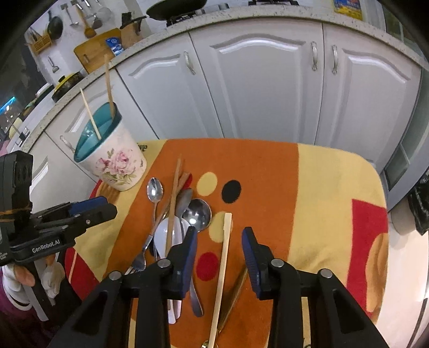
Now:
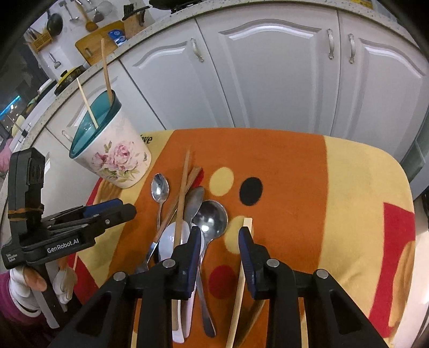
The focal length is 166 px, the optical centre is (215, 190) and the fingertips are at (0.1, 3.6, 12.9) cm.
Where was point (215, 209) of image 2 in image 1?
[201, 205]
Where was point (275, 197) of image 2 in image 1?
[252, 196]
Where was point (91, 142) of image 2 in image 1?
[96, 149]
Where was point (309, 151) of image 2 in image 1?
[283, 157]
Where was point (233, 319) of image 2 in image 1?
[217, 297]
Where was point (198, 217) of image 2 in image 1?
[187, 212]
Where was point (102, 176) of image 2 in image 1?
[103, 179]
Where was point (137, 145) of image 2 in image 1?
[135, 152]
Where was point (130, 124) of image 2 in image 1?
[130, 134]
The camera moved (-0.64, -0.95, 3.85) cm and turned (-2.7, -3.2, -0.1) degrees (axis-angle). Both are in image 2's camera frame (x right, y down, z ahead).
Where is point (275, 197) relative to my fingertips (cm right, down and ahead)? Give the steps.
In image 1: (252, 196)
Lens distortion: too large to triangulate
Depth by eye ≈ 17.2 cm
Right of the camera ≈ 6.5 cm
Down from the camera ≈ 0.8 cm
From the fingertips = (right, down, depth) - fingertips = (6.5, 0.8, 17.2) - (0.1, 3.6, 12.9) = (6.4, -2.8, 4.3) cm
Is that point where the fingertips would close? no
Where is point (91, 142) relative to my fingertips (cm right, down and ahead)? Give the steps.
In image 1: (96, 149)
Lens distortion: too large to triangulate
Depth by eye ≈ 16.3 cm
Right of the camera ≈ -16.1 cm
Down from the camera ≈ -6.2 cm
From the fingertips = (right, down, depth) - fingertips = (-16.1, -6.2, 16.3) - (0.1, 3.6, 12.9) = (-16.2, -9.8, 3.4) cm
Is that point where the fingertips would close? no
